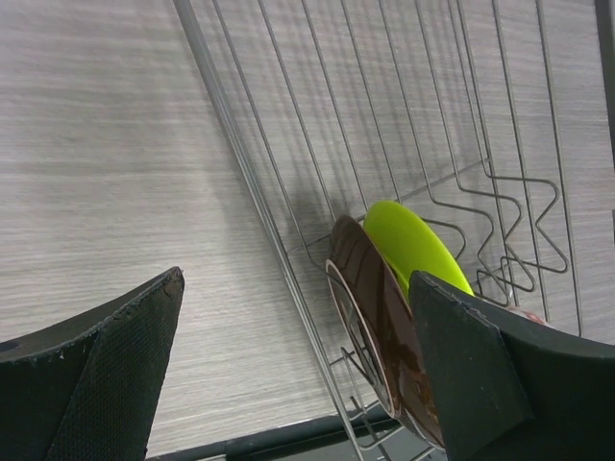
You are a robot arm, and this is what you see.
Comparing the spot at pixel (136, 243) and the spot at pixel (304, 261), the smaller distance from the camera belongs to the spot at pixel (136, 243).
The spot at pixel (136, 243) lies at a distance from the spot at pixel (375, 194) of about 19.3 cm.
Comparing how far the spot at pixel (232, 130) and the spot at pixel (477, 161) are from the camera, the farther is the spot at pixel (477, 161).
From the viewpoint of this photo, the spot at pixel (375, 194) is 32.7 cm away.
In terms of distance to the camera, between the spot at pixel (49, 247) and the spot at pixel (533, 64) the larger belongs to the spot at pixel (533, 64).
